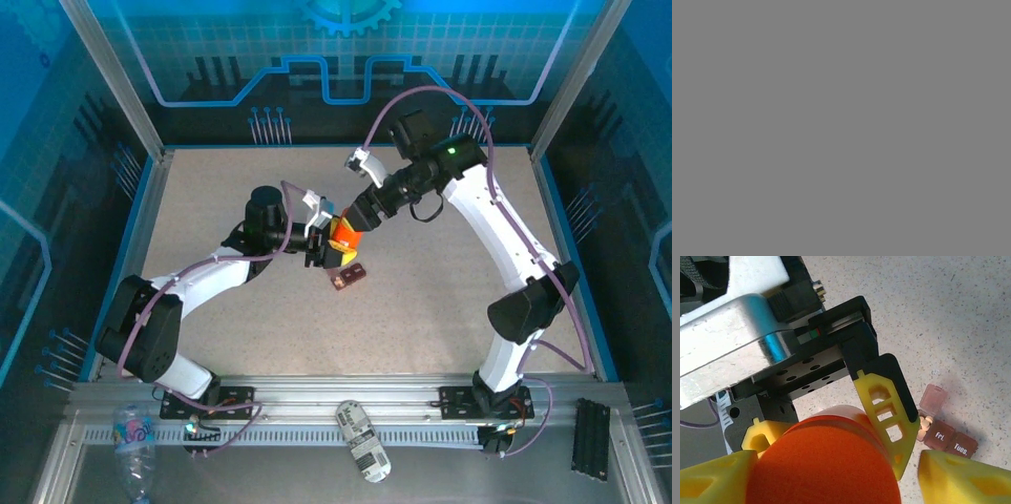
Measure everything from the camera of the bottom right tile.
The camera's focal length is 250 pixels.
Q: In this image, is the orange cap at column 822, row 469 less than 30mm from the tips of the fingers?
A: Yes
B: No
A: A
